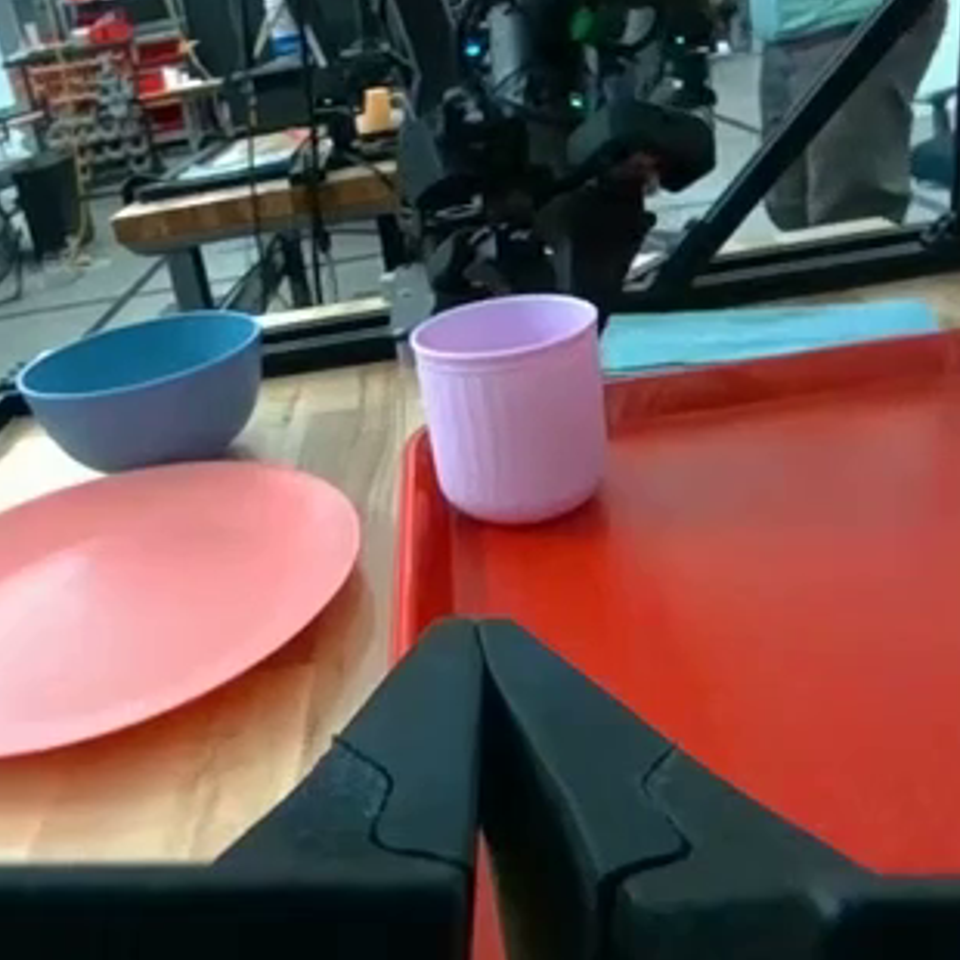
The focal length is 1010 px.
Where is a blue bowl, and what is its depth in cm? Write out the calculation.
Pixel: (144, 394)
Opposite edges: (33, 409), (257, 377)
Apparent size = √((257 - 33)² + (409 - 377)²) = 226 px
Physical size ≈ 12.9 cm
Distance = focal length · physical size / apparent size = 1010 · 12.9 / 226 = 57.7 cm
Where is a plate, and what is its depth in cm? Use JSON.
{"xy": [116, 596], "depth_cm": 50.2}
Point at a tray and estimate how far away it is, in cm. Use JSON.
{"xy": [955, 580], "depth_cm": 39.2}
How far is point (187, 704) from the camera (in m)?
0.414
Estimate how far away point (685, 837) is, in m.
0.062
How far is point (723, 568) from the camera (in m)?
0.431
